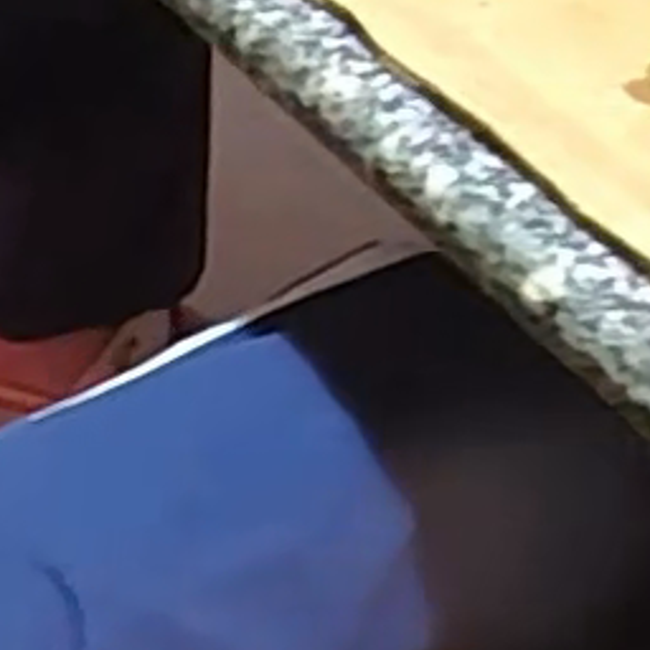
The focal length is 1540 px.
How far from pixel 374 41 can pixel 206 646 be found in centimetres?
15.5

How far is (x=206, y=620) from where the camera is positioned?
1.270ft

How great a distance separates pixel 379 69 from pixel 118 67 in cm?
43.3

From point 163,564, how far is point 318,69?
5.16 inches

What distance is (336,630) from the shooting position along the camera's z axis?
0.39 meters

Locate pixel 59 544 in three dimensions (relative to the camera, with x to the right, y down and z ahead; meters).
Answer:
(-0.068, 0.056, 0.394)

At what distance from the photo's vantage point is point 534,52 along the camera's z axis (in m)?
0.35

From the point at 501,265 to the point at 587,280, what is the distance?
1.9cm

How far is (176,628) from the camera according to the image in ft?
1.26

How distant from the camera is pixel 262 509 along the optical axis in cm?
40.1

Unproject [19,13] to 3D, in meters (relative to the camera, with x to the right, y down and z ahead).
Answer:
(-0.151, -0.153, 0.758)

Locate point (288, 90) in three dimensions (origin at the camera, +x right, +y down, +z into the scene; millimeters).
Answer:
(-9, -56, 368)

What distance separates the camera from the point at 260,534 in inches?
15.63

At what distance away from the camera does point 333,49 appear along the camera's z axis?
0.37 metres

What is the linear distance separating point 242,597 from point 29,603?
0.05 metres

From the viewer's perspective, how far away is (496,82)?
13.69 inches

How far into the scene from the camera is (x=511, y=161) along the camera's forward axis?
33.8cm
